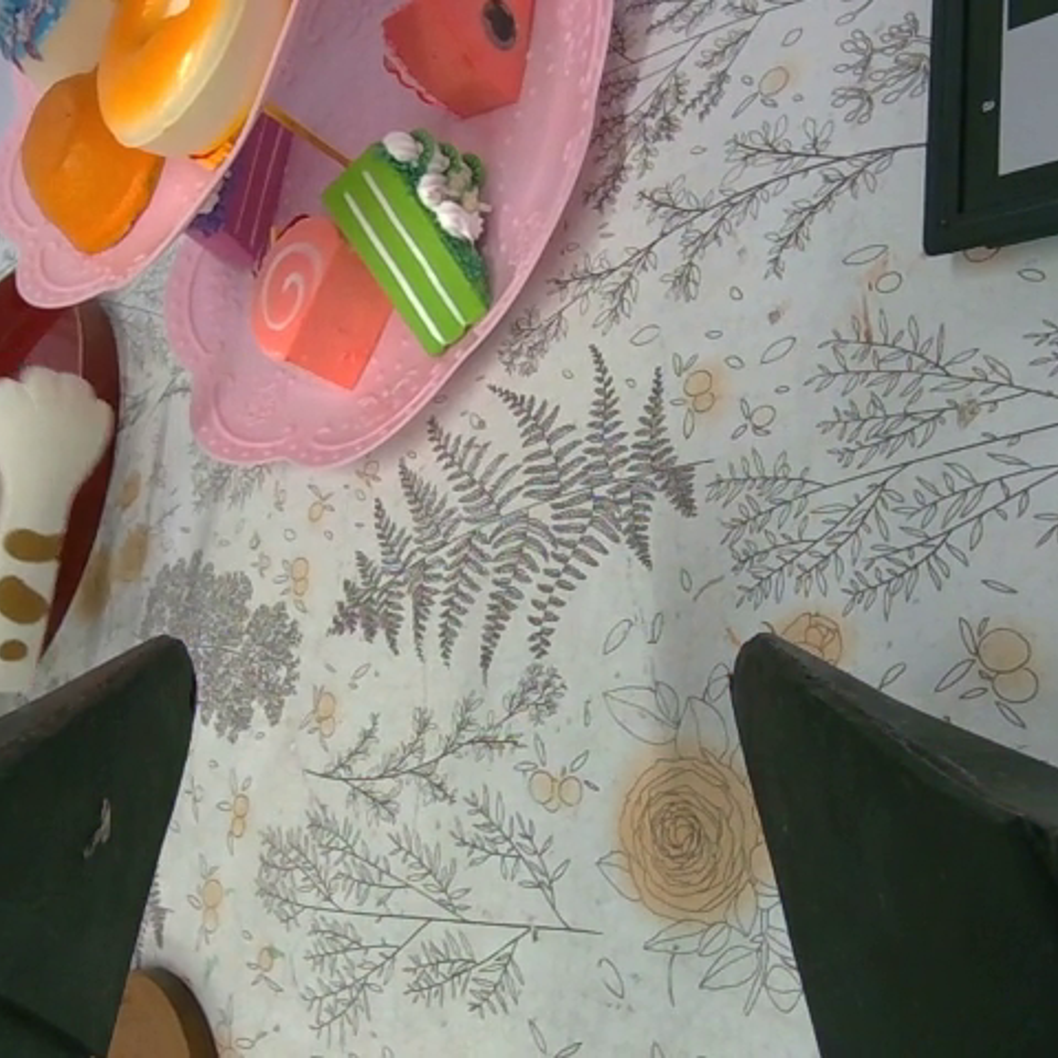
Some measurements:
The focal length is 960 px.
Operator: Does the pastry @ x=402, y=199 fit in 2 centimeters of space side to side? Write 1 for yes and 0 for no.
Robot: 0
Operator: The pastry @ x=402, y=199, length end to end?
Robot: approx. 6.9 centimeters
